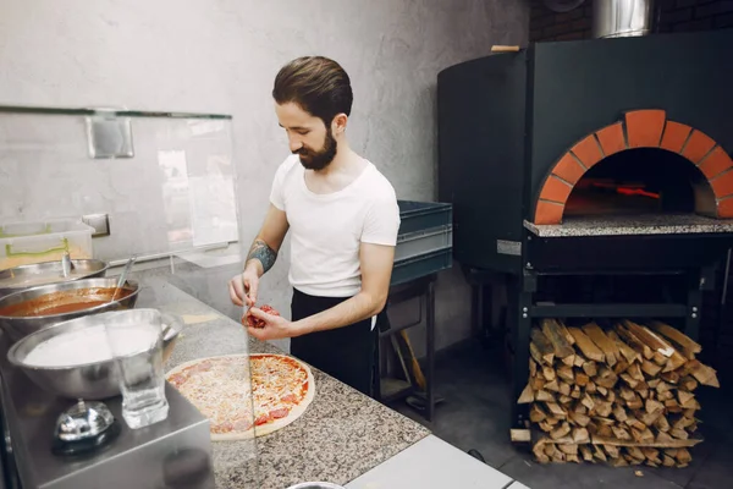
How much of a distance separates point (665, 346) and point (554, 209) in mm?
896

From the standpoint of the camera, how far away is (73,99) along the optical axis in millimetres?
1895

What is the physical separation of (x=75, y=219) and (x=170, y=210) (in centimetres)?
34

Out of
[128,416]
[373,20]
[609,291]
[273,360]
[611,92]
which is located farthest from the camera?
[609,291]

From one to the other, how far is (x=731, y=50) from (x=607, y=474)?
2229 mm

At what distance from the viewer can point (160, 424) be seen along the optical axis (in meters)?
0.61

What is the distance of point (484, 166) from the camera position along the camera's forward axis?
291cm

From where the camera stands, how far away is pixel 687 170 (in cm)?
266

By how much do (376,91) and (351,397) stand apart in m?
2.33

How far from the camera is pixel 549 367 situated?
8.24ft

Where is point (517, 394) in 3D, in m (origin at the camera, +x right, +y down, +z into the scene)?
(0.86, 0.86, 2.70)

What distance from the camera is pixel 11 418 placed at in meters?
0.70

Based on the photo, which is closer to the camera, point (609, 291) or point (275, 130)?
point (275, 130)

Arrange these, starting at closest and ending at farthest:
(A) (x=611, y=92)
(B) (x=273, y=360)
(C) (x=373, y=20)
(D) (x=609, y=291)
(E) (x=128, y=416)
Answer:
(E) (x=128, y=416) → (B) (x=273, y=360) → (A) (x=611, y=92) → (C) (x=373, y=20) → (D) (x=609, y=291)

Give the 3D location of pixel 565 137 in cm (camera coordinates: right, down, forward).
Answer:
(105, -56, 248)

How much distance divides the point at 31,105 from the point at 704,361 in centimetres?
412

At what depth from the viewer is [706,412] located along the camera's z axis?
2.94 m

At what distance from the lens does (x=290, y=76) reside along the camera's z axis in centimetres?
156

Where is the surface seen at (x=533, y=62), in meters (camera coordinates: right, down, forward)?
(0.87, -0.95, 2.46)

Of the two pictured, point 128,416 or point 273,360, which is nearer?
point 128,416

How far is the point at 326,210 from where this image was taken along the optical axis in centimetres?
172

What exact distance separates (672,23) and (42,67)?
3.86 meters
